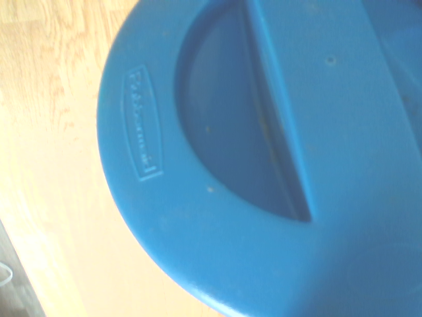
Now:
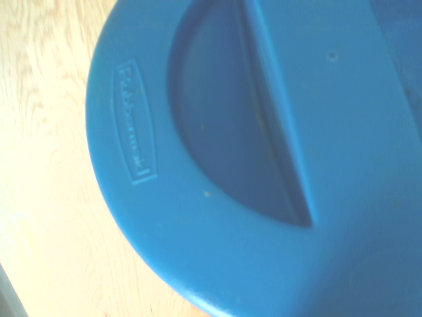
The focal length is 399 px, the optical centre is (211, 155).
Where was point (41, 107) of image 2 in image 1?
[72, 126]
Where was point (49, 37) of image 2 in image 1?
[80, 59]
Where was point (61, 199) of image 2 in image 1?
[90, 217]
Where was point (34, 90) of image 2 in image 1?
[66, 110]
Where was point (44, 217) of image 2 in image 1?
[74, 236]
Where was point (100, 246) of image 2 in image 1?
[128, 266]
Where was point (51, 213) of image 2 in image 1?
[81, 232]
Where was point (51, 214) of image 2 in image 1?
[80, 233]
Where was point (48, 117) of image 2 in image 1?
[78, 136]
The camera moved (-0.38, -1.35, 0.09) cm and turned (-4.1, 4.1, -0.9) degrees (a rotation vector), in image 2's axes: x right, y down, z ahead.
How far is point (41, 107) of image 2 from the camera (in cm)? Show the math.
In image 1: (72, 126)
Lens distortion: small
Corrected for the turn = (72, 126) rotated by (4.1, -4.1, 0.9) degrees = (39, 93)
Parallax in y = 93 − 107 = -14 px
Pixels from centre = 93 − 155 = -62 px
Depth = (focal length × move down − pixels from centre × move ahead) ÷ parallax = (399 × (-1.35) − (-62) × 0.09) ÷ (-14) = (-538.65 − (-5.58)) ÷ (-14) = -533.07 ÷ (-14) = 38.1 cm
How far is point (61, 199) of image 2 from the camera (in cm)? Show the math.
In image 1: (90, 217)
Lens distortion: small
Corrected for the turn = (90, 217) rotated by (4.1, -4.1, 0.9) degrees = (58, 187)
Parallax in y = 187 − 199 = -12 px
Pixels from centre = 187 − 155 = 32 px
Depth = (focal length × move down − pixels from centre × move ahead) ÷ parallax = (399 × (-1.35) − 32 × 0.09) ÷ (-12) = (-538.65 − 2.88) ÷ (-12) = -541.53 ÷ (-12) = 45.1 cm
